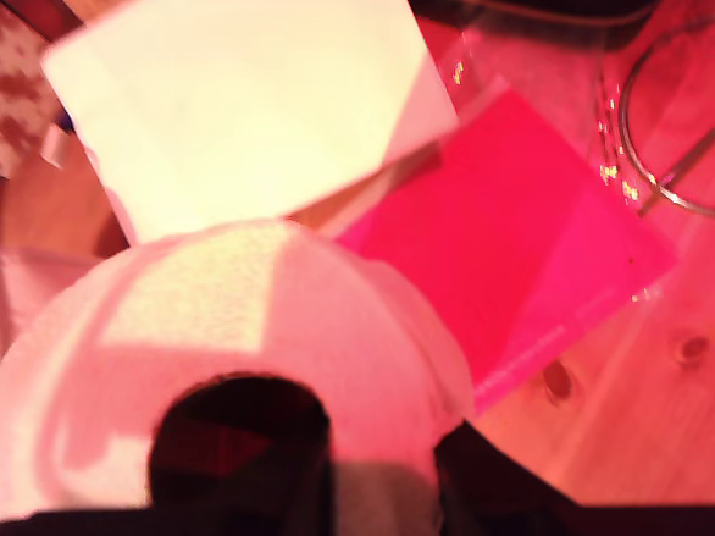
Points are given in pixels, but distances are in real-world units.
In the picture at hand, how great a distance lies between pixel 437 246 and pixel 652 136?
157mm

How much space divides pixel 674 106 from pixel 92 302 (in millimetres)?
384

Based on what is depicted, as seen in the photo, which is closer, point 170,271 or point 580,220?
point 170,271

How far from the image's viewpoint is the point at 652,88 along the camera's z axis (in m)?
0.371

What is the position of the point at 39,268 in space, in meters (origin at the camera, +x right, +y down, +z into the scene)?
(-0.174, 0.000, 0.304)

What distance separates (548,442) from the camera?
351 mm

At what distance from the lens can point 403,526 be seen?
97 millimetres

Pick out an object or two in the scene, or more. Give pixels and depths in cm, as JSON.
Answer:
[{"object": "paper towel roll", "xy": [267, 324], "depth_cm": 10.2}]

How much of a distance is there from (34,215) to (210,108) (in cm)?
21.2

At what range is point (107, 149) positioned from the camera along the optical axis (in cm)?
35.7

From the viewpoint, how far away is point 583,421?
0.348 m

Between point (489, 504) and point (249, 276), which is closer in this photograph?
point (489, 504)

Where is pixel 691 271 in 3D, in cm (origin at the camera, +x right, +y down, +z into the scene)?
(21.0, 0.2, 34.9)

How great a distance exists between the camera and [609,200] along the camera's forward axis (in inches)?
14.02

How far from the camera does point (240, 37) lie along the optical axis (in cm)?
33.8

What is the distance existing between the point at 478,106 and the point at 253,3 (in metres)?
0.162

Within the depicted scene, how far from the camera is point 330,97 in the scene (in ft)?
1.112

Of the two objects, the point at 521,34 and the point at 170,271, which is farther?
the point at 521,34
